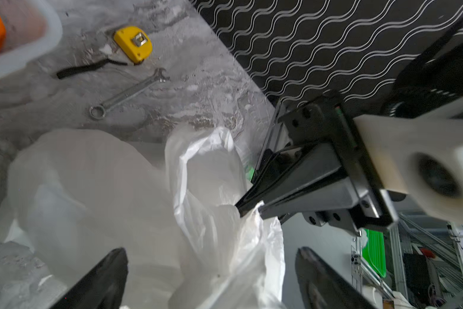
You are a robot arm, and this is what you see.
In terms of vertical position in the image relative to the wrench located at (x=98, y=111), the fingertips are further down.
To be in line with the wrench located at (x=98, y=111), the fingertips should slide 18 cm left.
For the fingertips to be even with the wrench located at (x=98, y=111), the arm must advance 25 cm.
